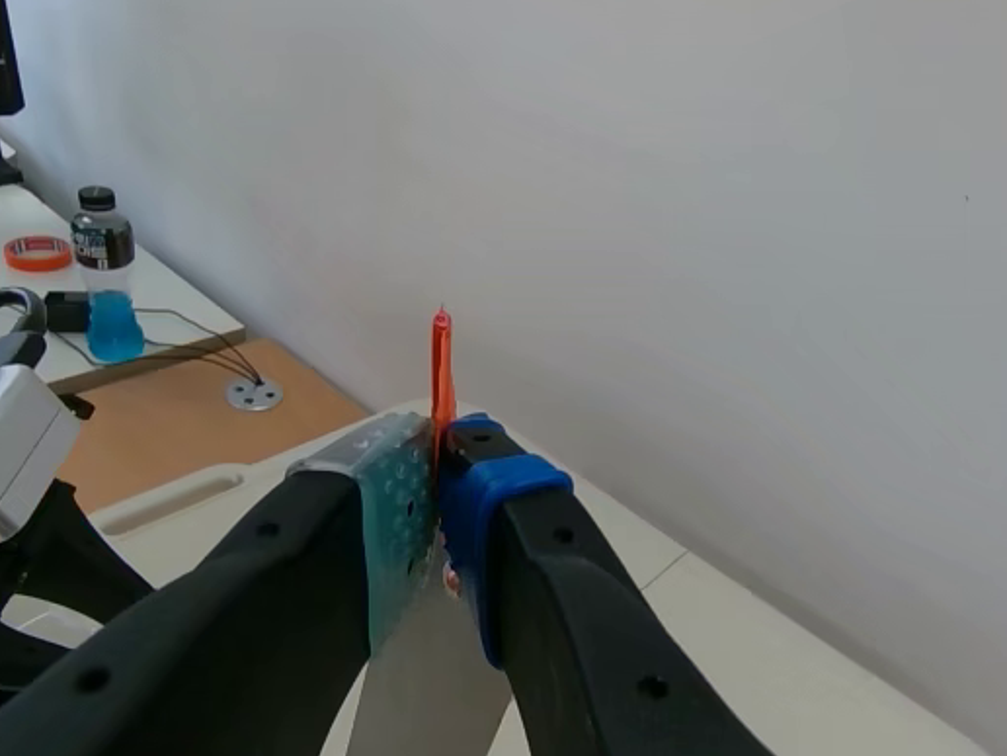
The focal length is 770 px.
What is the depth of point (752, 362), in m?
0.663
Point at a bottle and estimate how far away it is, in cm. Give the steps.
Location: (104, 247)
Endpoints: (95, 185), (120, 359)
Apparent span = √((120 - 95)² + (359 - 185)²) = 176 px
Physical span ≈ 22.8 cm
Distance from the camera = focal length × physical span / apparent span = 770 × 22.8 / 176 = 99.8 cm
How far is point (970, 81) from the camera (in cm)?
49.1
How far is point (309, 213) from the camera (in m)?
0.988
